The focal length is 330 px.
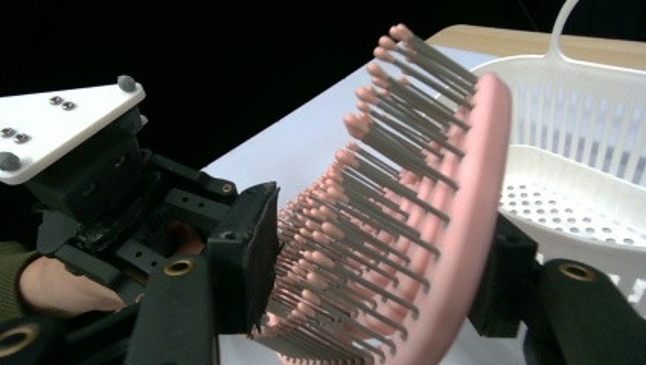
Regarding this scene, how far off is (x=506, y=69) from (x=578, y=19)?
115.5 cm

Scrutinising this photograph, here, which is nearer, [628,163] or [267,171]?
[628,163]

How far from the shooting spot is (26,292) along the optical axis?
21.1cm

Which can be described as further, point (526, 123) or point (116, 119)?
point (526, 123)

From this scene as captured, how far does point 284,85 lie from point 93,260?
928mm

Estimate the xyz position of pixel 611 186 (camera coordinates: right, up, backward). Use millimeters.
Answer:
(180, -3, -205)

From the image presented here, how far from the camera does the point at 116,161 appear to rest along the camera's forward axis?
0.511ft

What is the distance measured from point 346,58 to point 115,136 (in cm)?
100.6

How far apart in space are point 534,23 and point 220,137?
1.109 metres

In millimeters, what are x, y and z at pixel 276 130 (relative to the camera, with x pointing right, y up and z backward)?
(-64, 73, -464)

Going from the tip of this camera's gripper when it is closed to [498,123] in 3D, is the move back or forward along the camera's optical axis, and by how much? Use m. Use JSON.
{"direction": "back", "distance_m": 0.054}

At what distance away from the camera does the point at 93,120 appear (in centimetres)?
13.6

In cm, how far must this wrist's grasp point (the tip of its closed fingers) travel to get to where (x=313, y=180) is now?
25.0

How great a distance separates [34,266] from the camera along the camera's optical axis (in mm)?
210

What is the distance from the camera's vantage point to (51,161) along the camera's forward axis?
0.129 meters

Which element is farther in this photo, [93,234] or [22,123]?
[93,234]

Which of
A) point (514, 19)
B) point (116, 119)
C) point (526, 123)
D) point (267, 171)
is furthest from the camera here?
point (514, 19)

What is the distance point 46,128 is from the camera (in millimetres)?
134

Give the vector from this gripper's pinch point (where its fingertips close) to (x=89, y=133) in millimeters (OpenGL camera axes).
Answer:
(-105, 27, -24)

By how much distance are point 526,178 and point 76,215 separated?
0.946 ft

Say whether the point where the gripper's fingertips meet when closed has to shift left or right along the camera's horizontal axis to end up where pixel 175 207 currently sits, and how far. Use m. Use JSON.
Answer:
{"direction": "left", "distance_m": 0.088}

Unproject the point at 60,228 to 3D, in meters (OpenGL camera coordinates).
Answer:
(-0.130, -0.023, -0.162)

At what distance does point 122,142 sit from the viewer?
0.508 ft

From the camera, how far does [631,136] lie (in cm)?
18.0

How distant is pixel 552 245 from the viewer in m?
0.127

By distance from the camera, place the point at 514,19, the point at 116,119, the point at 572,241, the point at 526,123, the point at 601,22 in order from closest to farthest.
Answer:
1. the point at 572,241
2. the point at 116,119
3. the point at 526,123
4. the point at 601,22
5. the point at 514,19

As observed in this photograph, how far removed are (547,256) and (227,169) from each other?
1.233 feet
